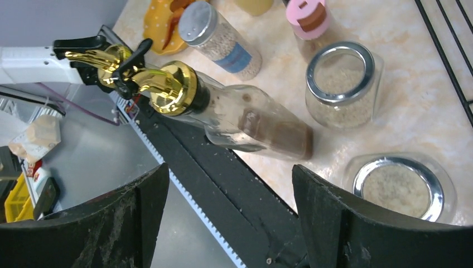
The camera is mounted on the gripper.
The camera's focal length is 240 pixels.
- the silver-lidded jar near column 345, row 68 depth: 25 centimetres
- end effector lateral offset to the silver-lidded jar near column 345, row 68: Right: 12 centimetres
